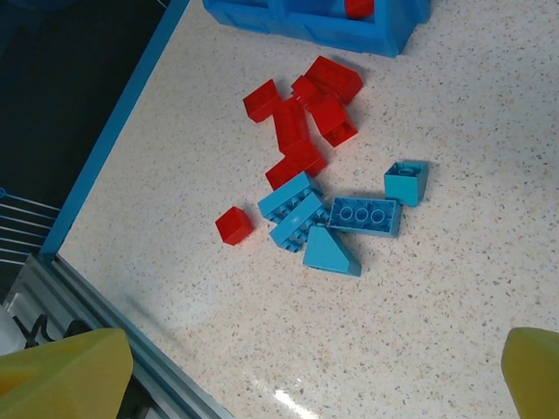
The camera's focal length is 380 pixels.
**With col = 1 - int(2 * x / width), which index would the light blue brick seen at (x=371, y=217) get, column 1 or column 0?**
Column 0.

**Swiping the light blue brick seen at (x=371, y=217) away from the gripper: right or left, from the camera's view?**
Right.

